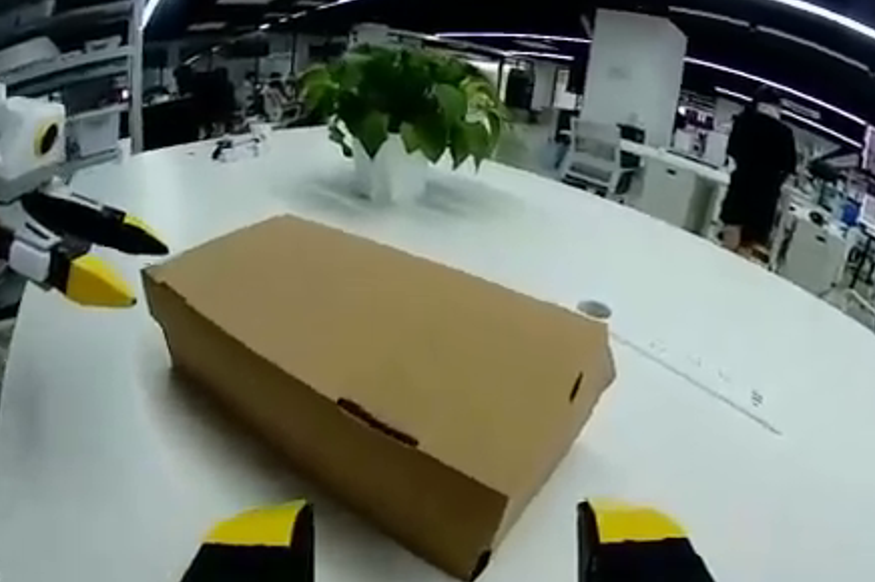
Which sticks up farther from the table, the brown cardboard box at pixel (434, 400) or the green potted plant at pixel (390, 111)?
green potted plant
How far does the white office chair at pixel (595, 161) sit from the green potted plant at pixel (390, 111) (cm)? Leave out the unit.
287
